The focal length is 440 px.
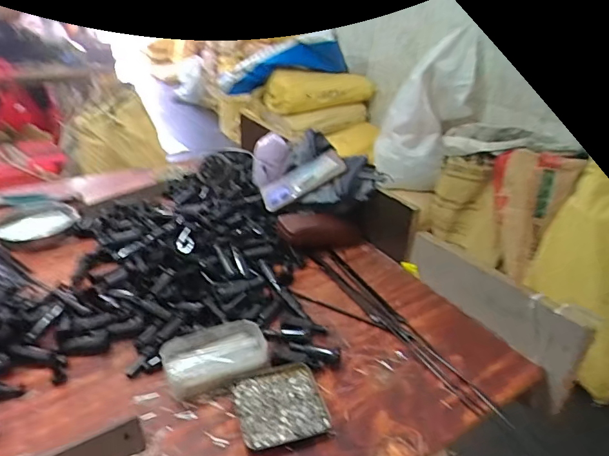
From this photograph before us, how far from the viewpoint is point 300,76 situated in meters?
2.111

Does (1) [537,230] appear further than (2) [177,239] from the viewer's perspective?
Yes

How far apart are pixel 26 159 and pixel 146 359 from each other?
1412 mm

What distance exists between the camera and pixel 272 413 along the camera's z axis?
19.03 inches

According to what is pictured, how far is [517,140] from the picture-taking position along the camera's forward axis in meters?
1.523

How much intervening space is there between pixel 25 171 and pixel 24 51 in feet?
1.929

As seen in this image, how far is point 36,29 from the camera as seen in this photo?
1.942 meters

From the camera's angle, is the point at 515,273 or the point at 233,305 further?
the point at 515,273

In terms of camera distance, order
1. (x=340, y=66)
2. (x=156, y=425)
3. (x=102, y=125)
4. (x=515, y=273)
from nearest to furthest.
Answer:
(x=156, y=425), (x=515, y=273), (x=102, y=125), (x=340, y=66)

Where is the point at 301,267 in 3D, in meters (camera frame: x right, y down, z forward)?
(-0.005, 0.064, 0.711)

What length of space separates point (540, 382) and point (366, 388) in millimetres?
228

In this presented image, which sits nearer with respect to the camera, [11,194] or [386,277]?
[386,277]

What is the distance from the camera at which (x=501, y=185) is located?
144.8 centimetres

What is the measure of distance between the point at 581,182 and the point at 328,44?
1237mm

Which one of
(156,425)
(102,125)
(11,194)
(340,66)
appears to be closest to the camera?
(156,425)

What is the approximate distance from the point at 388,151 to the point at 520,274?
2.467 feet

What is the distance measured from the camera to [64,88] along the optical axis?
7.933 feet

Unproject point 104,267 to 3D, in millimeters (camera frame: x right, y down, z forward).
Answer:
(-309, 61, 677)

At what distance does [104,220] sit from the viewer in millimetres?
779

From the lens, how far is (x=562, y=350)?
0.518 m

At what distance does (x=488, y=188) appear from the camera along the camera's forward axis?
1502mm

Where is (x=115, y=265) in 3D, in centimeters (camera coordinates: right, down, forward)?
(-29.4, 5.8, 68.2)

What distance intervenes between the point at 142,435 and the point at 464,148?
143.9 centimetres
